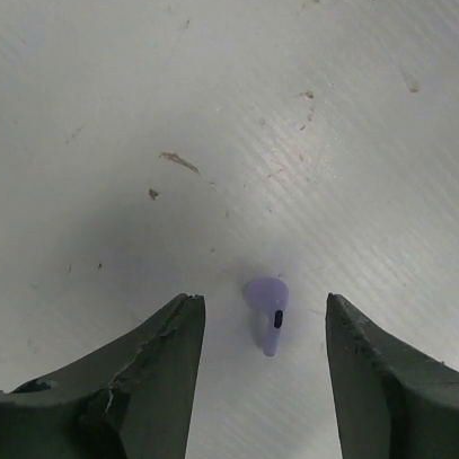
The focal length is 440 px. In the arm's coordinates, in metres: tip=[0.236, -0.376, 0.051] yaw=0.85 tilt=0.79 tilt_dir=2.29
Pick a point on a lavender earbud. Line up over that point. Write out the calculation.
Lavender earbud: pixel (265, 293)
Where the gripper would land: (254, 288)
Error right in the picture ≈ 0.005 m
Error up in the picture ≈ -0.002 m
Picture right, in the arm's axes = (cos(yaw), sin(yaw)) = (cos(0.85), sin(0.85)) = (0.660, 0.751)
Picture up, in the arm's axes = (-sin(yaw), cos(yaw)) = (-0.751, 0.660)
Move = error right * picture right + error up * picture up = 0.005 * (0.660, 0.751) + (-0.002) * (-0.751, 0.660) = (0.005, 0.002) m
New position = tip + move = (0.236, -0.376) + (0.005, 0.002) = (0.241, -0.374) m
Distance to move = sqrt(0.005^2 + 0.002^2) = 0.005 m
Lined up to begin with (within 0.02 m)? 0.005 < 0.02, so yes
